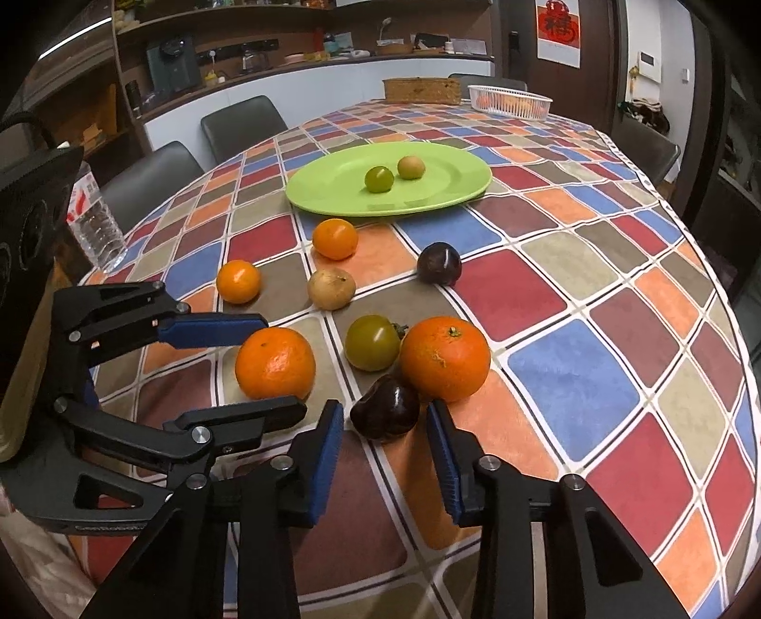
The dark fruit measures 3.0cm across.
